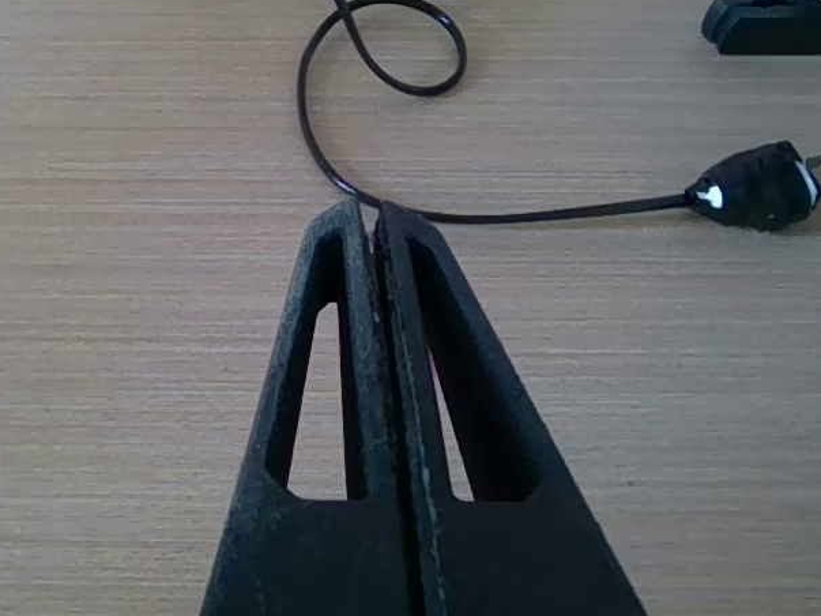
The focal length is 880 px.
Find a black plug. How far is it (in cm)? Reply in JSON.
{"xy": [761, 191], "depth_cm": 33.4}
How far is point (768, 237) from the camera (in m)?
0.342
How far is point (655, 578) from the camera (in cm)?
27.0
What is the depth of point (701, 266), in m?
0.334
